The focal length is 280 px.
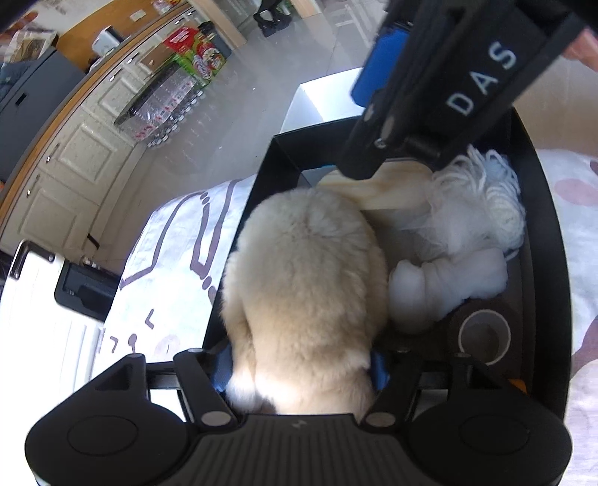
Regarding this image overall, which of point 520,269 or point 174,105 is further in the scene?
point 174,105

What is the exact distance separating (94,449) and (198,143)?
3.239 ft

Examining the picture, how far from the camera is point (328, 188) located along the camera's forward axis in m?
0.20

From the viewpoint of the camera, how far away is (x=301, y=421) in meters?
0.06

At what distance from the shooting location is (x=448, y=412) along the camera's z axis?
0.190 ft

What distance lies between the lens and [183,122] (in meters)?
1.05

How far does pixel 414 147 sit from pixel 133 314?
0.36 m

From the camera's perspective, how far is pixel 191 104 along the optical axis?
108.5cm

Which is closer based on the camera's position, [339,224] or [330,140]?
[339,224]

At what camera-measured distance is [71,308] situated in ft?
0.97

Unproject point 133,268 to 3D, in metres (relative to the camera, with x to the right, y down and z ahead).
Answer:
(-0.232, -0.007, 0.347)

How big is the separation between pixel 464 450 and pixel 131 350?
1.156 ft

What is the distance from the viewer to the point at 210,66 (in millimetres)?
1139

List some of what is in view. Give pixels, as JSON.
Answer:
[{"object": "black box", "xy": [552, 261]}]

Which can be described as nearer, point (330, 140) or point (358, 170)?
point (358, 170)

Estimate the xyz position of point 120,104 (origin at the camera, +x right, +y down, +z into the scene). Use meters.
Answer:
(-0.873, -0.835, 0.979)

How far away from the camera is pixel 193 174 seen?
0.76 meters

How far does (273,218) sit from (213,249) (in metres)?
0.15
